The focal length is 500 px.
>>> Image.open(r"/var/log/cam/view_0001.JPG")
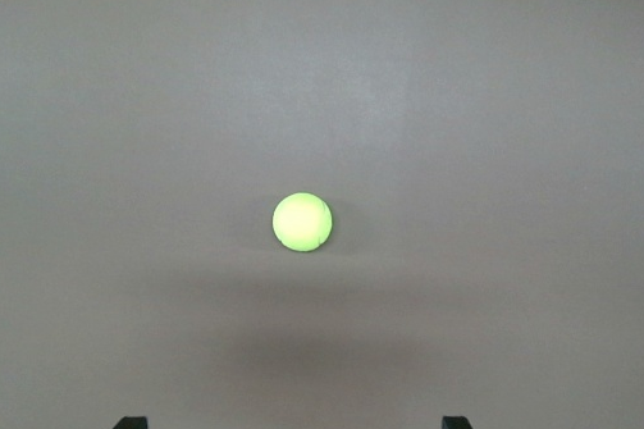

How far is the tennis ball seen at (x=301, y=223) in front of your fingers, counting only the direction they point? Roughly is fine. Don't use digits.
thirty-eight centimetres
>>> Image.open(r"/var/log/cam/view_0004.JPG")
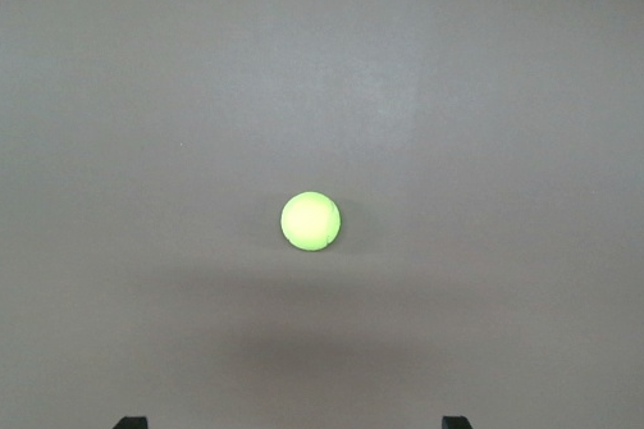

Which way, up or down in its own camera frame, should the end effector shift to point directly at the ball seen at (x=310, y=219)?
up
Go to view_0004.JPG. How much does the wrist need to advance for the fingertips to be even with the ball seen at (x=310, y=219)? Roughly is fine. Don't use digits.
thirty-eight centimetres
